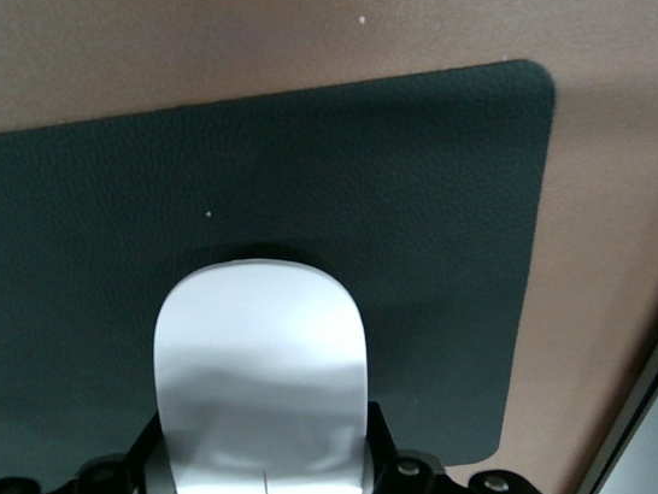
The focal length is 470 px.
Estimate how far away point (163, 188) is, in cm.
12.3
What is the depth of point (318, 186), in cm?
12.4
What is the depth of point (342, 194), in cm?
12.5
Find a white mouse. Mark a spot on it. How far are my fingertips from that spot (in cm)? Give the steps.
Where the fingertips would meet: pixel (270, 423), depth ≈ 16.4 cm
White mouse: pixel (259, 382), depth ≈ 12.6 cm
Ahead = object depth − fingertip depth = 12.6 − 16.4 = -3.8 cm
Right of the fingertips ≈ -0.1 cm
Down from the fingertips ≈ -2.6 cm
Distance = √(ahead² + right² + down²) = √((-3.8)² + (-0.1)² + (-2.6)²) = 4.6 cm
